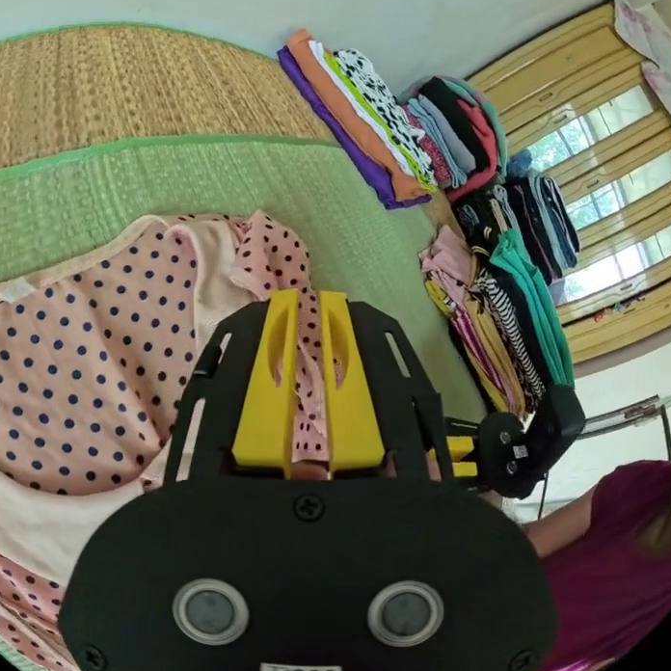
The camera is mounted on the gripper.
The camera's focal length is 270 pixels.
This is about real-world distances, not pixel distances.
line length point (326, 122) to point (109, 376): 70 cm.
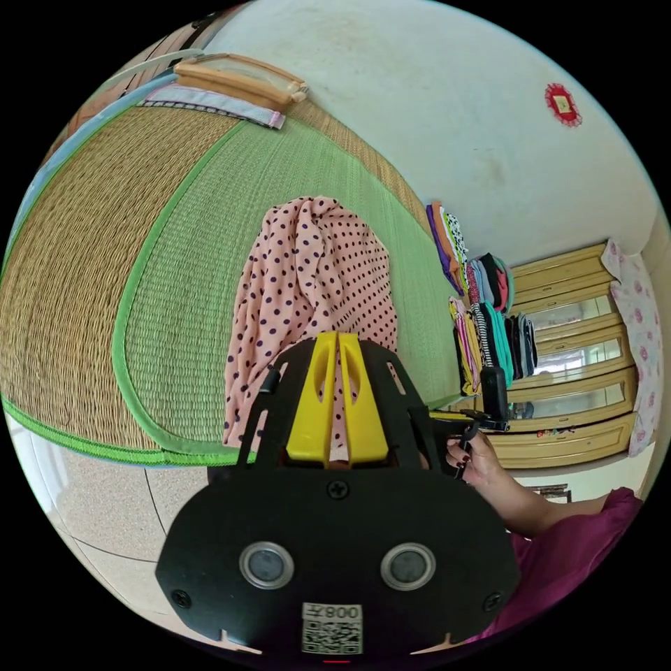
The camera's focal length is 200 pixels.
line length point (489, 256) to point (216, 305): 212 cm.
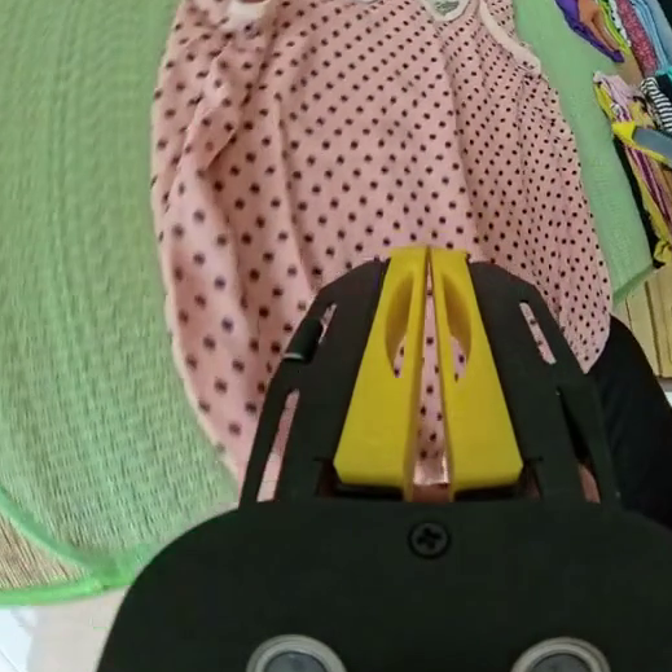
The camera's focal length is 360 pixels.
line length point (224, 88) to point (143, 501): 31 cm.
